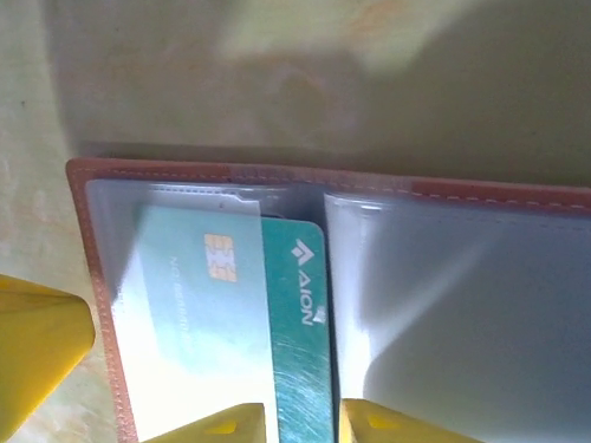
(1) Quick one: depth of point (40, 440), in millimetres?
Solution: About 219 millimeters.
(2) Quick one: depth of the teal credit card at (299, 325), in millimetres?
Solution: About 102 millimeters.
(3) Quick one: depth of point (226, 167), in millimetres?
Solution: About 108 millimeters.
